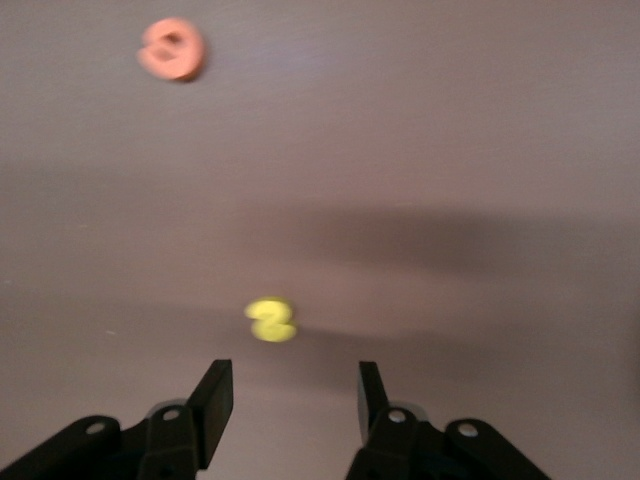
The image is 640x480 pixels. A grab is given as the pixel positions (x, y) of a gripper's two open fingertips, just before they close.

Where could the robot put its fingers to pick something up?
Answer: [[237, 321], [311, 311]]

